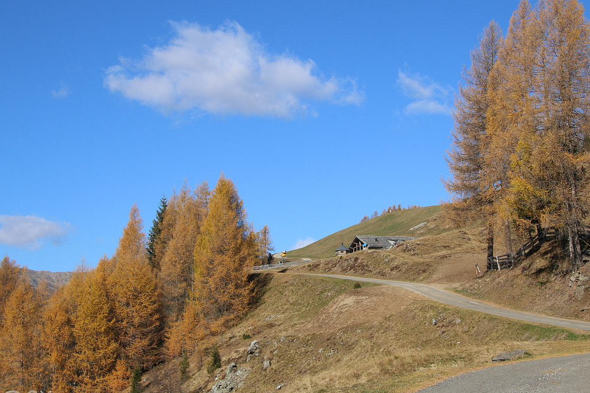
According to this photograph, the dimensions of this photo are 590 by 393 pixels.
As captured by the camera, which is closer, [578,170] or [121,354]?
[578,170]

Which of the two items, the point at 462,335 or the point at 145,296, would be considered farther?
the point at 145,296

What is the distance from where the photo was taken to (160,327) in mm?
57709

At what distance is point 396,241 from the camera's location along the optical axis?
7371 cm

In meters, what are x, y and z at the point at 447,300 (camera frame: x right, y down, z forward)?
(10.66, 7.28, 30.80)

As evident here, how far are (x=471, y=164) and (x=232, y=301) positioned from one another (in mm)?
29525

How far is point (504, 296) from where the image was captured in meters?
30.1

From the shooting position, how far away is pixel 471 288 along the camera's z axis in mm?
35365

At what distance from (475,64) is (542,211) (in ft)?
50.0

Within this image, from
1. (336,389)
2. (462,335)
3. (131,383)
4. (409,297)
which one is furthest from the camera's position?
(131,383)

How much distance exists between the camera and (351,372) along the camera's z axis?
61.5ft

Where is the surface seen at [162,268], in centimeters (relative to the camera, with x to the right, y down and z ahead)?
(-1772, 976, 6218)

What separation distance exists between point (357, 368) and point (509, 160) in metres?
19.7

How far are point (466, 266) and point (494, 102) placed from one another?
18098 mm

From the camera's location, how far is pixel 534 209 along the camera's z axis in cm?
2853

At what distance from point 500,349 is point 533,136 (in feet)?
50.9

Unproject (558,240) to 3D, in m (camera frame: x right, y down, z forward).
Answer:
(17.69, 2.96, 29.17)

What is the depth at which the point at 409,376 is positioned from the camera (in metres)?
15.1

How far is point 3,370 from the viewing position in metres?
48.6

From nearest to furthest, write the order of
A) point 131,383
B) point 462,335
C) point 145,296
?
point 462,335 → point 131,383 → point 145,296

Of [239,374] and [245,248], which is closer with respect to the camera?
[239,374]

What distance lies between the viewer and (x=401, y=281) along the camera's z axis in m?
45.4

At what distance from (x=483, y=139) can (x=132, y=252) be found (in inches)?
1913
